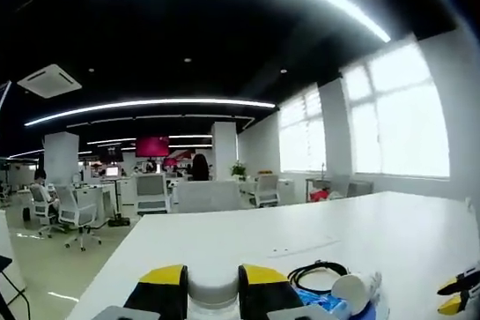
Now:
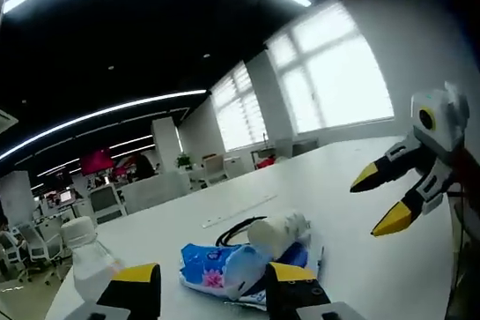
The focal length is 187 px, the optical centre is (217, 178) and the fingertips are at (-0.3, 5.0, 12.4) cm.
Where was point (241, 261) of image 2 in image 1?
[337, 314]
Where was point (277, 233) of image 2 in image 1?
[365, 291]
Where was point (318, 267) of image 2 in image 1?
out of view
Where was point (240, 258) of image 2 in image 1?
[337, 312]
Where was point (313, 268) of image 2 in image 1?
out of view
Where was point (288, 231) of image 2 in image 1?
[371, 290]
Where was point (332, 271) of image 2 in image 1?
out of view
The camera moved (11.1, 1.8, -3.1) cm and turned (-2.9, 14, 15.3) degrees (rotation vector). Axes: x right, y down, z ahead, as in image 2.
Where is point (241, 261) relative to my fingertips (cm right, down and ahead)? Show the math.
In image 1: (337, 314)
Lens distortion: too large to triangulate
Estimated depth: about 21.7 cm
Right of the camera: about 3.1 cm
Down from the camera: about 10.3 cm
From the fingertips = (right, down, depth) - fingertips = (3.1, 10.3, 21.7) - (-0.3, 5.0, 12.4) = (3.4, 5.3, 9.3) cm
Is that point where the fingertips would close? no
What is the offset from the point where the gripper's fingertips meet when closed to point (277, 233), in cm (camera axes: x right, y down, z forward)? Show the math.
In image 1: (365, 291)
Lens distortion: too large to triangulate
Estimated depth: about 25.1 cm
Right of the camera: about 8.7 cm
Down from the camera: about 7.8 cm
From the fingertips = (right, down, depth) - fingertips = (8.7, 7.8, 25.1) - (-0.3, 5.0, 12.4) = (9.0, 2.8, 12.7) cm
Is that point where the fingertips would close? no
